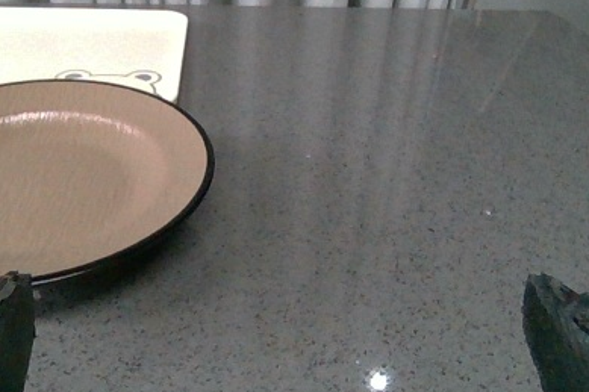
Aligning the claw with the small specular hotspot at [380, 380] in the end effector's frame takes 7.0 centimetres to the right and 16.7 centimetres down.
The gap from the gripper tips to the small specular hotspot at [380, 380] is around 21.6 centimetres.
